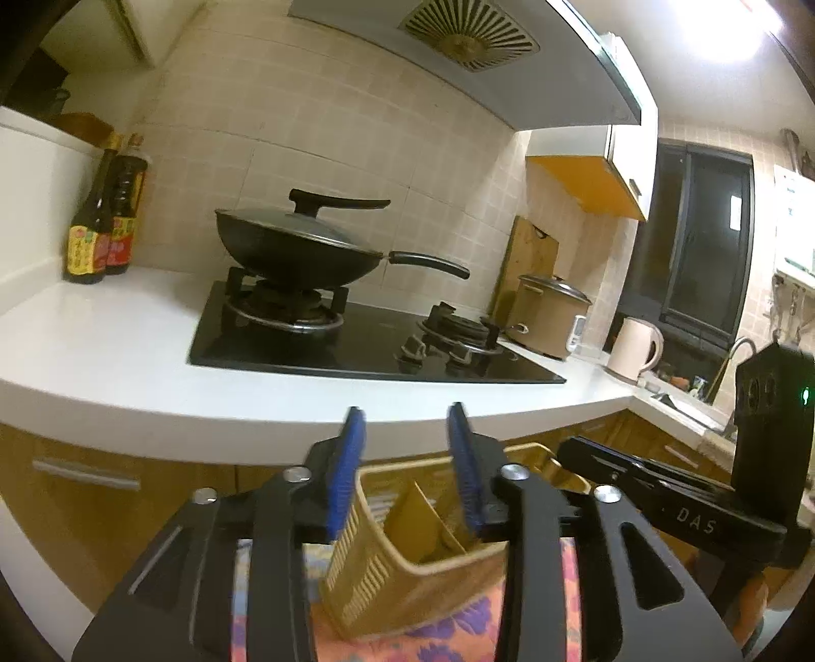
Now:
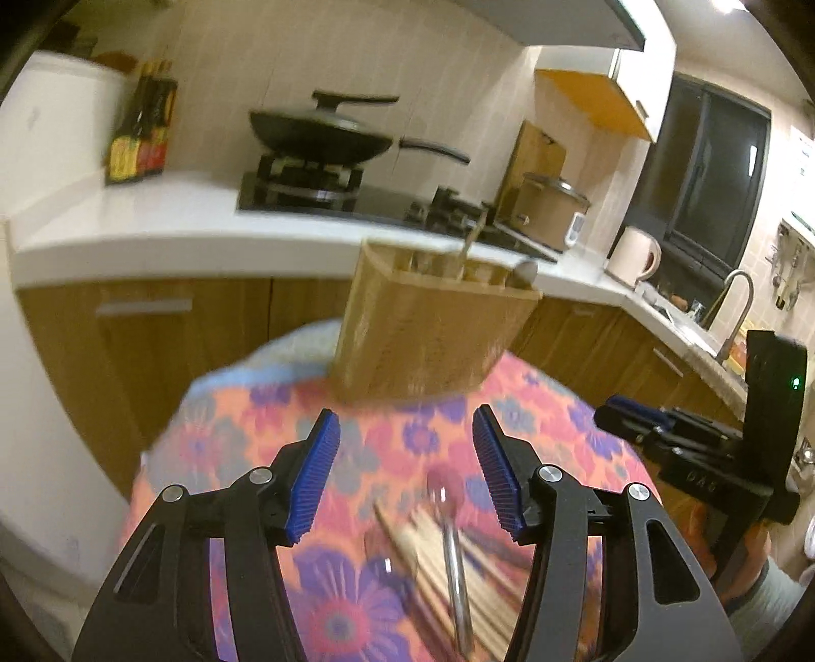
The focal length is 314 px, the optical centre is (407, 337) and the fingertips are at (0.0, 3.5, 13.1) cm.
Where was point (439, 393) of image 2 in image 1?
[457, 607]
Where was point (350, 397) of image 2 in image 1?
[351, 633]
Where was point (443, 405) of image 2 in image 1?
[462, 618]
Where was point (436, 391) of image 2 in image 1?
[453, 605]
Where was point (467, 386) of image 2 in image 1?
[489, 587]
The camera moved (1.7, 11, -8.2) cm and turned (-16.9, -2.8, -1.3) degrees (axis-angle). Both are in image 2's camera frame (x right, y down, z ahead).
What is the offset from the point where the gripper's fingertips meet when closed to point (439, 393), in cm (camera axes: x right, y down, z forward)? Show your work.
Same point in image 1: (457, 607)
Lens distortion: too large to triangulate
Estimated depth ≈ 34.0 cm
Right of the camera ≈ 3.6 cm
Down from the camera ≈ 6.2 cm
Offset = (right, down, depth) - fingertips = (3.6, 6.2, 34.0) - (0.0, 3.5, 13.1) = (3.6, 2.7, 20.9) cm
Is that point where the fingertips would close? no
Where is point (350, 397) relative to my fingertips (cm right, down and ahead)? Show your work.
Same point in image 1: (351, 633)
Lens distortion: too large to triangulate
Estimated depth ≈ 29.2 cm
Right of the camera ≈ -5.4 cm
Down from the camera ≈ 5.7 cm
Offset = (right, down, depth) - fingertips = (-5.4, 5.7, 29.2) - (0.0, 3.5, 13.1) = (-5.4, 2.2, 16.1) cm
Is that point where the fingertips would close? no
